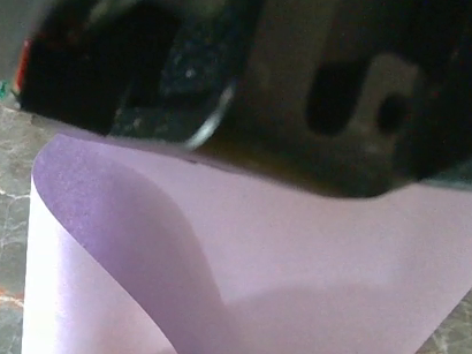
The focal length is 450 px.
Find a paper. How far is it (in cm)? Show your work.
Pixel: (176, 271)
Endpoints: (25, 292), (439, 322)
Apparent size = sqrt((439 - 25)**2 + (322 - 292)**2) = 415 px
Actual size ~ 9.1 cm
Depth = focal length * actual size / apparent size = 450 * 9.1 / 415 = 9.9 cm
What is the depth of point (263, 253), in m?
0.096
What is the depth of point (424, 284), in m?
0.091
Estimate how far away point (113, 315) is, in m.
0.097
